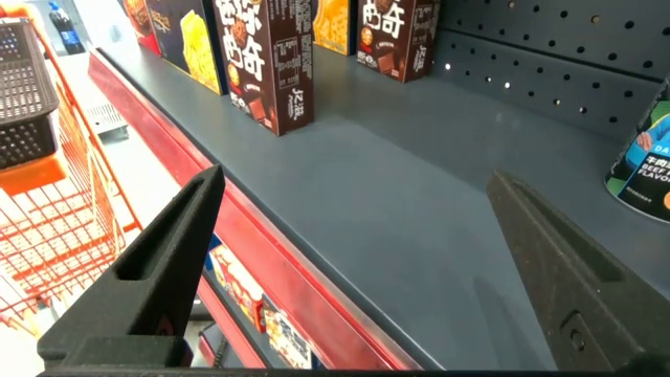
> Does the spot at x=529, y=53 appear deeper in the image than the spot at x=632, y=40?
yes
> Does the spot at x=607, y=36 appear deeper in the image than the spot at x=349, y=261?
yes
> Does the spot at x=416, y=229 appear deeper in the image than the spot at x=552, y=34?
no
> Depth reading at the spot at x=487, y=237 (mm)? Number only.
231
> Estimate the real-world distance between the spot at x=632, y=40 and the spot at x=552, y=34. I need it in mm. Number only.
65
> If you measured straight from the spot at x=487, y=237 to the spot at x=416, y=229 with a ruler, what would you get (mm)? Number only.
47
